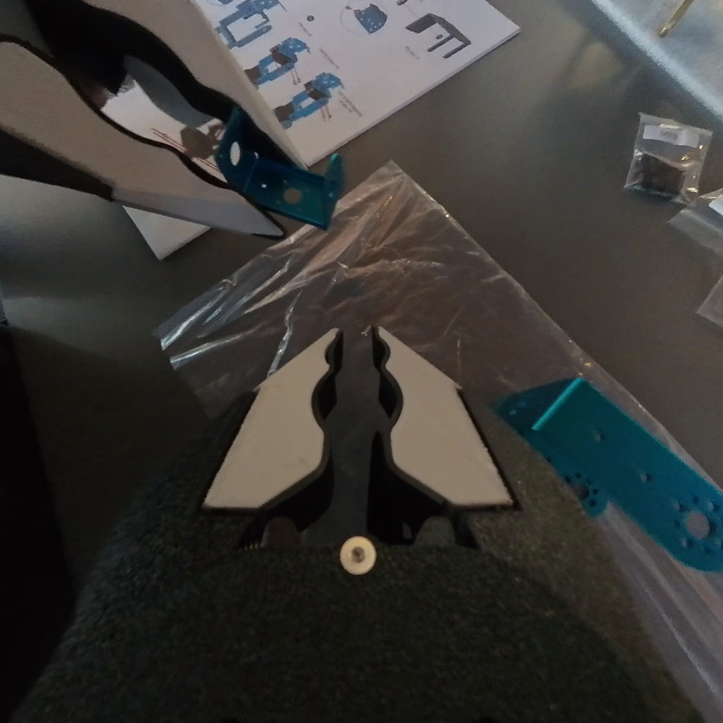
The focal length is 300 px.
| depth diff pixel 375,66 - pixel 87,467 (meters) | 0.05 |
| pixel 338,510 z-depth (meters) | 0.15 |
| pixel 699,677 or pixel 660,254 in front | pixel 699,677 |
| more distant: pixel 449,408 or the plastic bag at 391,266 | plastic bag at 391,266 |
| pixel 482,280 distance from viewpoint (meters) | 0.17 |
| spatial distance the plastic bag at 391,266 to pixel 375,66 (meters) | 0.15 |
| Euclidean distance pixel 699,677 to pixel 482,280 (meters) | 0.20 |
